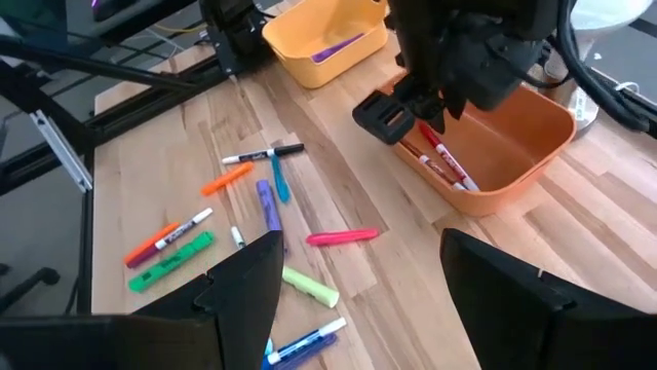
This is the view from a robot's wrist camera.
Who's farther from the camera here, the spot at (48, 216) or the spot at (638, 235)? -> the spot at (48, 216)
What's the camera-distance offset of the spot at (76, 273) beyond the spot at (635, 139) (cm)? No need to be exact. -> 11 centimetres
What's the distance to the table @ (359, 266) from the camera position (cm)? No need to be exact. -> 39 centimetres
